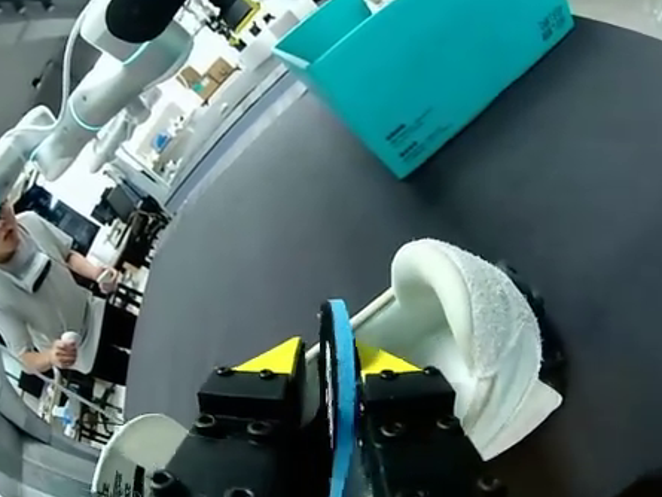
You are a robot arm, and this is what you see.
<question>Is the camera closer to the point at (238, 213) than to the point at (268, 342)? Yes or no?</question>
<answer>No.</answer>
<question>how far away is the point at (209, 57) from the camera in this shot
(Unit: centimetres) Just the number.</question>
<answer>334.2</answer>
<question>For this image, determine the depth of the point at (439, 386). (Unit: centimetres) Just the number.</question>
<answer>8.0</answer>
